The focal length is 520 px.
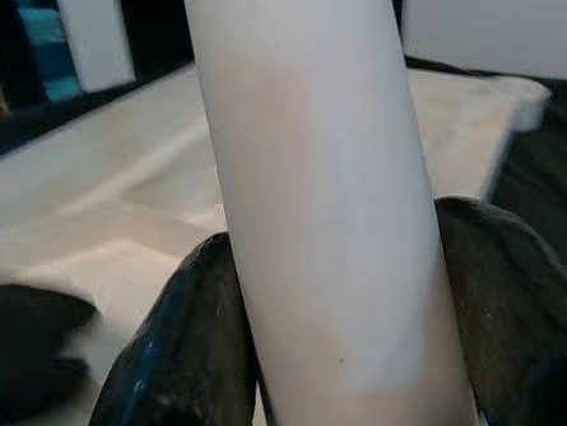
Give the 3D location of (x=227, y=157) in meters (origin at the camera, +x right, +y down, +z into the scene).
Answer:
(-0.009, -0.009, 0.079)

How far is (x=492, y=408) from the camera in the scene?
2.72 inches

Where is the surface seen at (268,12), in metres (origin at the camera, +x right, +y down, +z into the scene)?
(-0.002, -0.029, 0.072)

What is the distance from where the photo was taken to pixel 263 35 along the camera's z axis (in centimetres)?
7.2

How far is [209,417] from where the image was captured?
2.49 inches

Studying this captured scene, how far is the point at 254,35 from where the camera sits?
0.073m

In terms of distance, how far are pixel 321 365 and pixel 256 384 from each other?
0.048ft

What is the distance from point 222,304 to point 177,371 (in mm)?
13

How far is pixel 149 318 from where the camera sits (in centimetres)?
7.1

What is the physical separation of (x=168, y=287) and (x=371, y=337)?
0.030 m

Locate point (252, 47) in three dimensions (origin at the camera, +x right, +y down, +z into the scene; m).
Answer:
(-0.004, -0.024, 0.073)

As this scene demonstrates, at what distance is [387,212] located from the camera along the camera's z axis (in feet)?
0.242

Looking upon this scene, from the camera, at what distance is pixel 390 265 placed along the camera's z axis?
0.240 ft

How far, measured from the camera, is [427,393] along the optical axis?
74 millimetres

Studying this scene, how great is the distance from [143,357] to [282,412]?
0.079ft

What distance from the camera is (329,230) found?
0.072 m

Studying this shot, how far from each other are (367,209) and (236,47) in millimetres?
30

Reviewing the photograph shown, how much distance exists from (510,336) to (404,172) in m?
0.026
